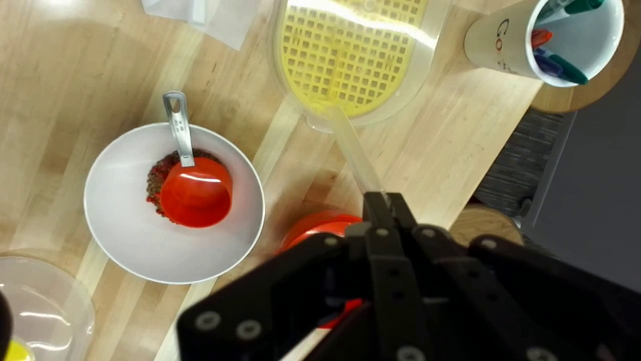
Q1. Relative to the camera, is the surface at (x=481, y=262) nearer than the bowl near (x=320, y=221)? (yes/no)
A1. yes

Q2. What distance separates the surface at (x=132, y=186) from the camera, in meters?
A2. It's roughly 0.406 meters from the lens.

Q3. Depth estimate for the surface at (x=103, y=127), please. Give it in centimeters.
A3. 41.2 centimeters from the camera.

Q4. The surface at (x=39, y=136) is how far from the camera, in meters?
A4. Looks like 0.405 meters.

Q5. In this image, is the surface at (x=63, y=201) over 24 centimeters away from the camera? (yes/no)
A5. yes

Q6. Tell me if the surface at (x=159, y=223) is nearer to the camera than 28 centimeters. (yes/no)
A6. no

